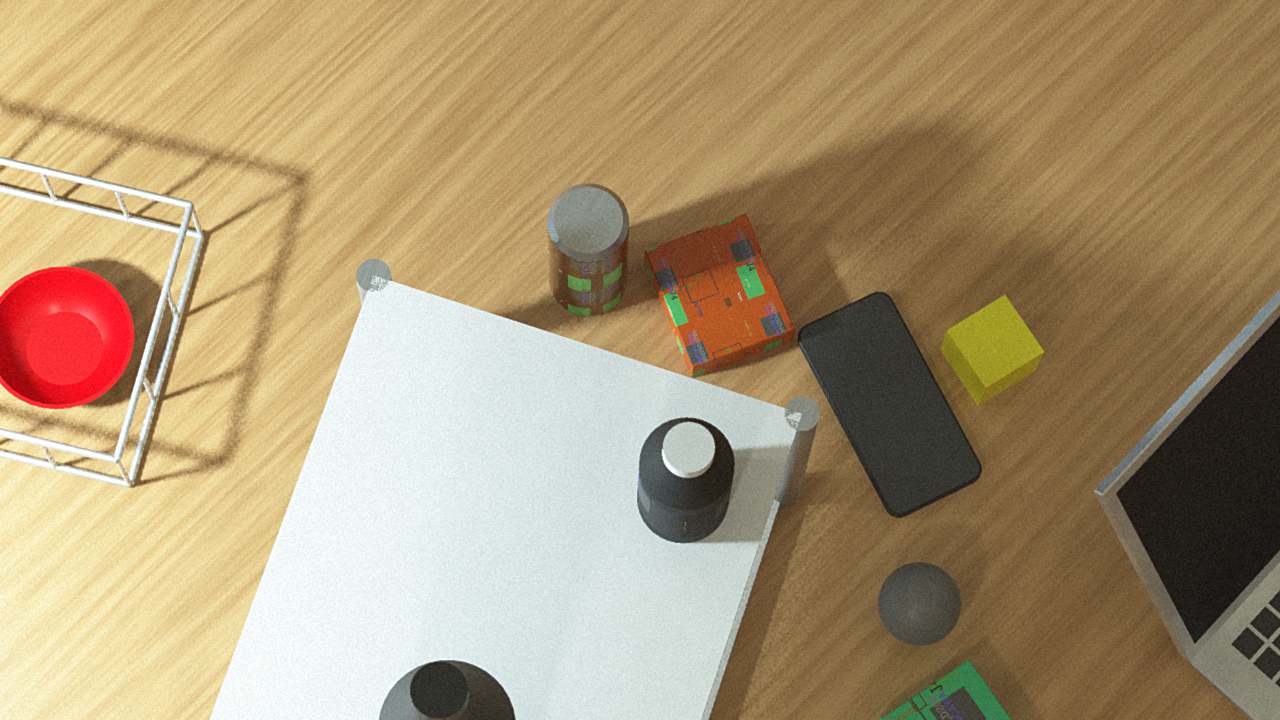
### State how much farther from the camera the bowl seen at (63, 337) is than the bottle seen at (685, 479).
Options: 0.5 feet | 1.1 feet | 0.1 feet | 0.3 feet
1.1 feet

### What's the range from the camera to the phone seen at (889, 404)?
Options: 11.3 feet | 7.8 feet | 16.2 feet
7.8 feet

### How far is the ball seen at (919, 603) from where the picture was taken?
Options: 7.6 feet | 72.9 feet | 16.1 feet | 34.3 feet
7.6 feet

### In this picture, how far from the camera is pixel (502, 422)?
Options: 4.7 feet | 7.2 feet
7.2 feet

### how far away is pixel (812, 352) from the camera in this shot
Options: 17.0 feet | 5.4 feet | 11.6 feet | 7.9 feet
7.9 feet

